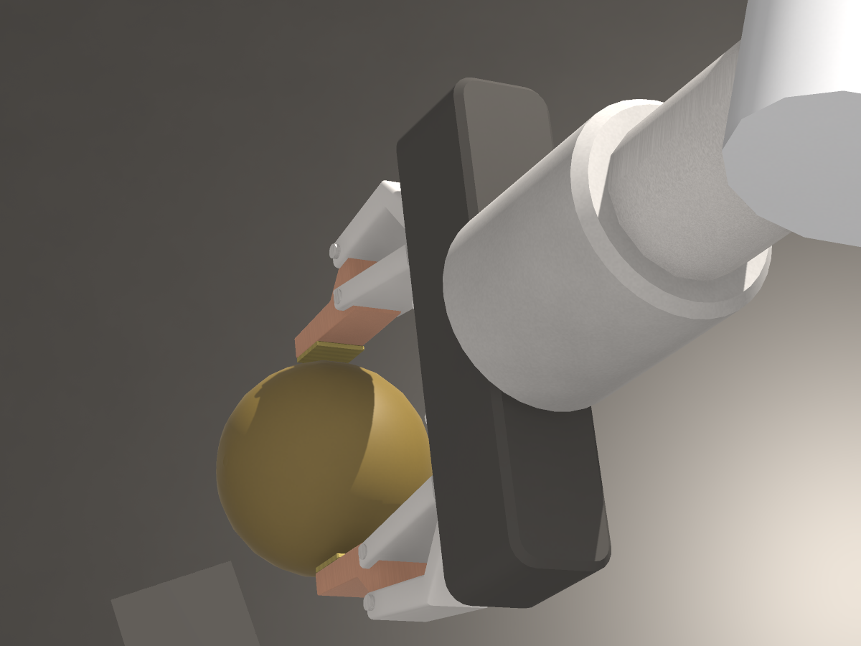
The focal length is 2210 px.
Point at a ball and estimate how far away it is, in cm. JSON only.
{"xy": [318, 462], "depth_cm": 64.8}
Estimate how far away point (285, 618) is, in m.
1.80
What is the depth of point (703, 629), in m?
1.80
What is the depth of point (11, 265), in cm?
198.3
